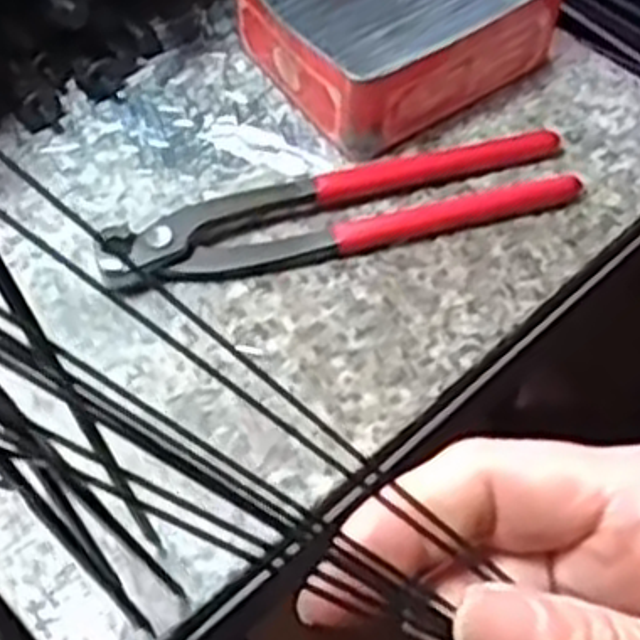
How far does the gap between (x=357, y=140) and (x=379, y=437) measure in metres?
0.131

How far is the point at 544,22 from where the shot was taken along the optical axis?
0.491 metres

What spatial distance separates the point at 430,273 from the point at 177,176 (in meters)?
0.116

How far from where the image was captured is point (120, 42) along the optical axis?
0.504 metres

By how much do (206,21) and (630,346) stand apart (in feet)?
2.203

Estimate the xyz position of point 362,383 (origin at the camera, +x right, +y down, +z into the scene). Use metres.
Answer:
(0.016, 0.024, 0.428)

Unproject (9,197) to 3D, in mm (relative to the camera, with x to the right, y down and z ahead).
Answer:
(-132, -52, 477)

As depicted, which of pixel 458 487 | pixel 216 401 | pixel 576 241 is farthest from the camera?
pixel 576 241

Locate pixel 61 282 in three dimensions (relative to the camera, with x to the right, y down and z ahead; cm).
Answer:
(-10.3, -1.5, 44.8)

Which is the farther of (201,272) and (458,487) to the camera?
(201,272)

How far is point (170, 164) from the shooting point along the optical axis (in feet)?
1.585

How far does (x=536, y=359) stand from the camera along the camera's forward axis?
1.113m

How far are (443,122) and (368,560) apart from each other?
32.7 cm

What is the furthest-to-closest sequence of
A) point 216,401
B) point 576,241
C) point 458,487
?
point 576,241 > point 216,401 > point 458,487

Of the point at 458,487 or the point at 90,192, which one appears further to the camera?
the point at 90,192

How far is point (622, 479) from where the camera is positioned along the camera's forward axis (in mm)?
211

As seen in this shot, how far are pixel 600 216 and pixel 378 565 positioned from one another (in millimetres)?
304

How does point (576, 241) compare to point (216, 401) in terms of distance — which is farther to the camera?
point (576, 241)

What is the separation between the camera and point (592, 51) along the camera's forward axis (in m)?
0.520

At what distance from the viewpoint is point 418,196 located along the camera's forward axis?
0.475 metres

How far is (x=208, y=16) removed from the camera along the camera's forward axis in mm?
534

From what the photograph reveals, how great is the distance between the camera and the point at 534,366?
1.113m

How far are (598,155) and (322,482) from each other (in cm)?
19.4
